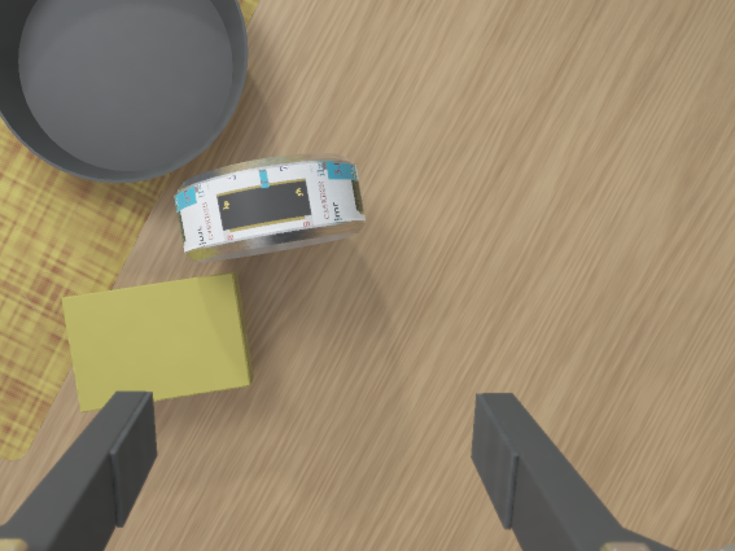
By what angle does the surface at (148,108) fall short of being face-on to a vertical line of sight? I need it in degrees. 0
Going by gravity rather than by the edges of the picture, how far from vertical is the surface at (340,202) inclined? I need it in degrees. 46
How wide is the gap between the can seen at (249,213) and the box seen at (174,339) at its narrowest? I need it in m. 0.007
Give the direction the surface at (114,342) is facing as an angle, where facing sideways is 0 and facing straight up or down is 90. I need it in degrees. 90
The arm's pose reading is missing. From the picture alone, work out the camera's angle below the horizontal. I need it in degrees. 82
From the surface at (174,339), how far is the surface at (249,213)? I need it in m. 0.087
